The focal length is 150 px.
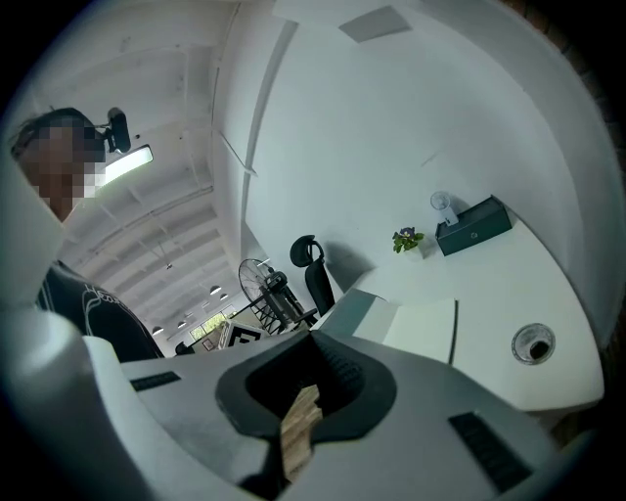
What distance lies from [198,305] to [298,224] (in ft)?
19.72

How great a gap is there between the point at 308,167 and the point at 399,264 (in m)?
0.74

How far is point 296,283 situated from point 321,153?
1446mm

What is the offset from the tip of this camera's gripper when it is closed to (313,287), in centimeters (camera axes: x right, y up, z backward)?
(0.6, -11.0, -57.8)

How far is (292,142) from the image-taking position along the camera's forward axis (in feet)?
2.60

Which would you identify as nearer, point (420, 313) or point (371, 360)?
point (371, 360)

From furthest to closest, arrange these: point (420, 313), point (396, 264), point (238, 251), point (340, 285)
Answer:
point (238, 251) → point (340, 285) → point (396, 264) → point (420, 313)

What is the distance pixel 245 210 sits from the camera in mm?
1892

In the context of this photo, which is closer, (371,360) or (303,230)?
(371,360)

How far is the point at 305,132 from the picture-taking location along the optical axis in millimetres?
698

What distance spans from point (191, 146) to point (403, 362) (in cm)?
279.0

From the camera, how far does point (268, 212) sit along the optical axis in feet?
4.75

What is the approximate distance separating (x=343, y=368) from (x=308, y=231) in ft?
3.53

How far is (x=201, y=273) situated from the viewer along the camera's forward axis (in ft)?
13.87

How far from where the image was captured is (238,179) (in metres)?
1.47

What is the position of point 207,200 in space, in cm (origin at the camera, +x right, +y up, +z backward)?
(-236.4, 117.6, -278.8)

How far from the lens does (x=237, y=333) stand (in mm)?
219

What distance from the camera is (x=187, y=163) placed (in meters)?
1.77

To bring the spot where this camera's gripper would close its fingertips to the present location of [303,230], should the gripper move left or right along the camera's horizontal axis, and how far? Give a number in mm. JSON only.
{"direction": "left", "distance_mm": 73}

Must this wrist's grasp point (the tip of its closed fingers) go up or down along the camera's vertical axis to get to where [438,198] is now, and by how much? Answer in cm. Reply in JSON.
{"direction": "up", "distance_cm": 23.8}

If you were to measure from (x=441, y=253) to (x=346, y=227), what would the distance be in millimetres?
511

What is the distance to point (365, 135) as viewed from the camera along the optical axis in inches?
20.21

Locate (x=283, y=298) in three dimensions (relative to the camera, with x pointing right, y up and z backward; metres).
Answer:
(-0.313, -0.474, -1.459)

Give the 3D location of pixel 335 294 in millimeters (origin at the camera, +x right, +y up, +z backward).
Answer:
(188, -366, -1272)

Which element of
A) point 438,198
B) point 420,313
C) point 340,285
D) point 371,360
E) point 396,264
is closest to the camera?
point 371,360

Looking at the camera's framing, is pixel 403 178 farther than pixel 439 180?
Yes

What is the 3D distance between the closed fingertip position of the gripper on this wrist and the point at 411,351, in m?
0.25
